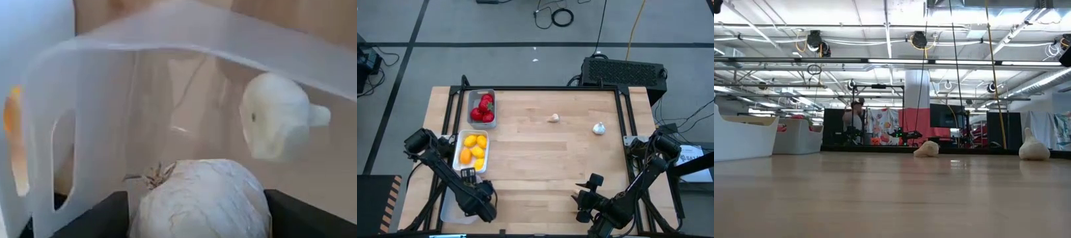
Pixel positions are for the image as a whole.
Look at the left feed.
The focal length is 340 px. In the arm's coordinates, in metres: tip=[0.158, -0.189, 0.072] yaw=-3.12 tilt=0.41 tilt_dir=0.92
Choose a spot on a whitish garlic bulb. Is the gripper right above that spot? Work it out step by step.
Whitish garlic bulb: at (200, 232)
Going straight down, the gripper lands at: (192, 208)
Error right in the picture ≈ 0.005 m
Error up in the picture ≈ 0.013 m, after correcting for the viewing angle (in raw pixels, the point is below the landing spot)
Picture right, in the arm's axes = (cos(yaw), sin(yaw)) = (cos(-3.12), sin(-3.12)) = (-1.000, -0.022)
Picture up, in the arm's axes = (-sin(yaw), cos(yaw)) = (0.022, -1.000)
Move = error right · picture right + error up · picture up = 0.005 · (-1.000, -0.022) + 0.013 · (0.022, -1.000) = (-0.005, -0.013) m
Goal = tip + move = (0.158, -0.189) + (-0.005, -0.013) = (0.153, -0.202) m
Distance to move = √((-0.005)² + (-0.013)²) = 0.014 m
Lined up (within 0.02 m)? 0.014 < 0.02, so yes
